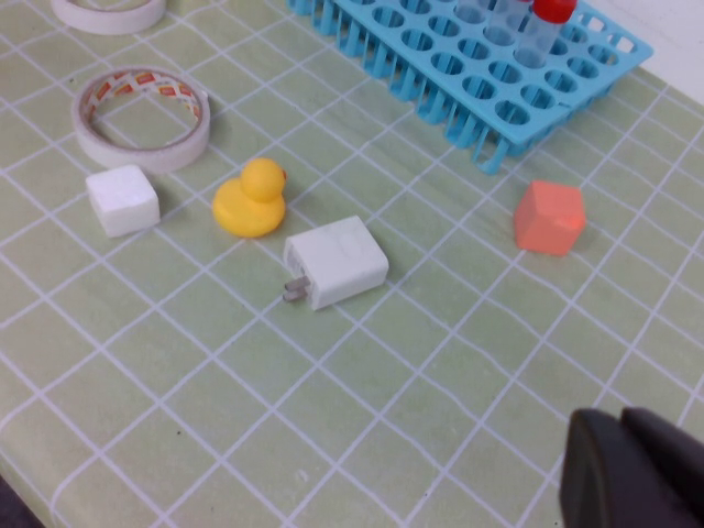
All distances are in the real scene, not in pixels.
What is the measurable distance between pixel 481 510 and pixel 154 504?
178 mm

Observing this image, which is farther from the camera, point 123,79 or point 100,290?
point 123,79

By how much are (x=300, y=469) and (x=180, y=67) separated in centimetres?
33.4

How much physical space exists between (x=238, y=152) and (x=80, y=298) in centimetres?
16.0

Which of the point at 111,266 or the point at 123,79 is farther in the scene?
the point at 123,79

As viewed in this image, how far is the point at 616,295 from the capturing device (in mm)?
485

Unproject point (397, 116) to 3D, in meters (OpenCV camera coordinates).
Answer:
(0.045, -0.129, 0.548)

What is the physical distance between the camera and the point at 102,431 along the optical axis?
361 millimetres

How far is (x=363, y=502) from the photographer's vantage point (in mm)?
365

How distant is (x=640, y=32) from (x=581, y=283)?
30.0cm

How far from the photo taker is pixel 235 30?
569mm

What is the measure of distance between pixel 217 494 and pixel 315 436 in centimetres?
6.2

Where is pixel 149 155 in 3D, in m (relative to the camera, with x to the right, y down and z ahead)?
(-0.132, -0.080, 0.454)

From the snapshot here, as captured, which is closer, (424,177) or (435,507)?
(435,507)

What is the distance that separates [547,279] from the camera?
1.575 ft

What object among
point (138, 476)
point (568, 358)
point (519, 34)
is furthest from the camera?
point (519, 34)

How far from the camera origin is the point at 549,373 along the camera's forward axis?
436mm

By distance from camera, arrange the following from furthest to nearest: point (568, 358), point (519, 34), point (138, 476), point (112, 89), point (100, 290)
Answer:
point (519, 34) → point (112, 89) → point (568, 358) → point (100, 290) → point (138, 476)

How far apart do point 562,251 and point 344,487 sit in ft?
0.790

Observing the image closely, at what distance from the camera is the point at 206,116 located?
18.94 inches

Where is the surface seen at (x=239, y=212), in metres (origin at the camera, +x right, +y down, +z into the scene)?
(-0.068, -0.039, 0.435)

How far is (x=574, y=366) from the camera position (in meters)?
0.443

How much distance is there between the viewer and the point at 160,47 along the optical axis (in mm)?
539
